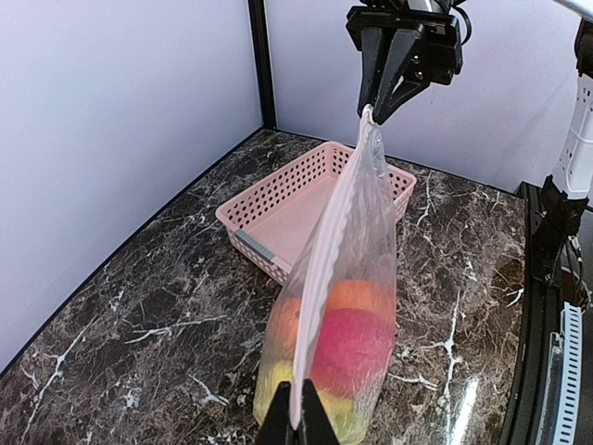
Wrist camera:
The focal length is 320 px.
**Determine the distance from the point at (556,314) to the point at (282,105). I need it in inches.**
Estimated: 33.1 in.

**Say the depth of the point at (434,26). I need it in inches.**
It's roughly 7.9 in from the lens.

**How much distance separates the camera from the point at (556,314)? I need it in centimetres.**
38.0 cm.

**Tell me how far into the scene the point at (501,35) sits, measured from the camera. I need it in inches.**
18.6 in from the camera.

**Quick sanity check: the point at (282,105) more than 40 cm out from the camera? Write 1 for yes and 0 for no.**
1

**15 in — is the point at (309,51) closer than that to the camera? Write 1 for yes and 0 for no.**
0

